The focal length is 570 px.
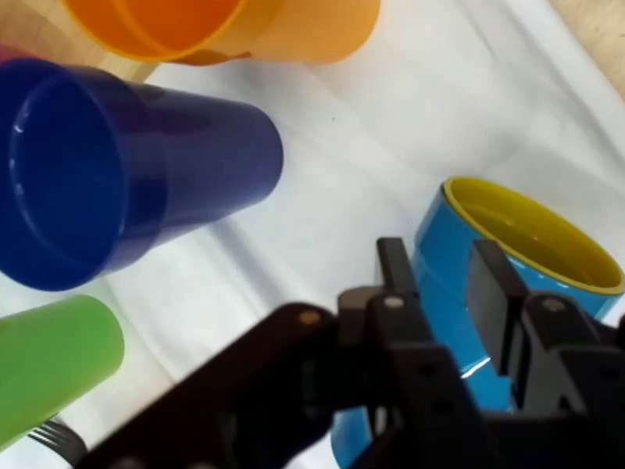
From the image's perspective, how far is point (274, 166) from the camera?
0.335 meters

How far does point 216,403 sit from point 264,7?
13.8cm

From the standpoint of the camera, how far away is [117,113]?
0.208 meters

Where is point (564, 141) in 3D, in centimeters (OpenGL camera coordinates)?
(12.6, 4.7, -28.0)

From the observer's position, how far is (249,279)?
369 mm

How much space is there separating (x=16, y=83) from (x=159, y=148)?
60 millimetres

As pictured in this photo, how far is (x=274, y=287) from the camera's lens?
0.364 metres

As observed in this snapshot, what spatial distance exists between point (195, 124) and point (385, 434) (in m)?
0.195

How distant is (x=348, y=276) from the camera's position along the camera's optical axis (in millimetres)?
343

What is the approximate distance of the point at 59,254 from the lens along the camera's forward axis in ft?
0.832

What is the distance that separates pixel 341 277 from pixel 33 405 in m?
0.199

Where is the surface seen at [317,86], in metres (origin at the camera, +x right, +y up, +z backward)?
(0.003, 0.085, -0.327)

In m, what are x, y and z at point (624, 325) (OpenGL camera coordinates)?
(0.065, -0.019, -0.117)

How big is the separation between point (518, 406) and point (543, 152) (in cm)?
19.1

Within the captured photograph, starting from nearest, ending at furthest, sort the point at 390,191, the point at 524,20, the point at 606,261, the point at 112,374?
the point at 606,261 → the point at 524,20 → the point at 390,191 → the point at 112,374

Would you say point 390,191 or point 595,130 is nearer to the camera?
point 595,130

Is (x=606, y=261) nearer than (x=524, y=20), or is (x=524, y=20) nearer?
(x=606, y=261)

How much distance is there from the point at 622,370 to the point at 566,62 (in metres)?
0.218

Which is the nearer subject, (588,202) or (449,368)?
(449,368)

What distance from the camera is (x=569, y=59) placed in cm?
27.0

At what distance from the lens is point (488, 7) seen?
0.280 metres

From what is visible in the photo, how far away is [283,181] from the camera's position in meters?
0.349

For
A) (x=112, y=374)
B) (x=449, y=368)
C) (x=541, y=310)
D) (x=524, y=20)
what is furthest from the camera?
(x=112, y=374)
